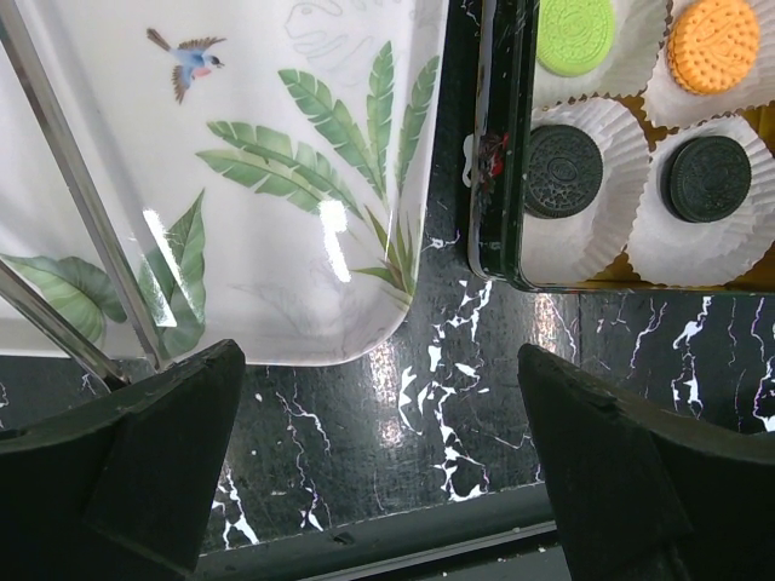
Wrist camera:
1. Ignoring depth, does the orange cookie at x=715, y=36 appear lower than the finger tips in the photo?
No
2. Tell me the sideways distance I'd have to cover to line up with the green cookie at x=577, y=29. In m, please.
0.093 metres to the right
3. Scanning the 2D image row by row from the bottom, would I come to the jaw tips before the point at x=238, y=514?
No
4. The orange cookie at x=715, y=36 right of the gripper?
Yes
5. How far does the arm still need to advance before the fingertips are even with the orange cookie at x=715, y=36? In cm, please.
17.5 centimetres
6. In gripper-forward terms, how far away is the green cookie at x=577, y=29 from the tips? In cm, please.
16.6 centimetres
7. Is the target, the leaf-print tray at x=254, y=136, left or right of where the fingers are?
Left
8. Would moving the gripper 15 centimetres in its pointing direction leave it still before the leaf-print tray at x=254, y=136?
No
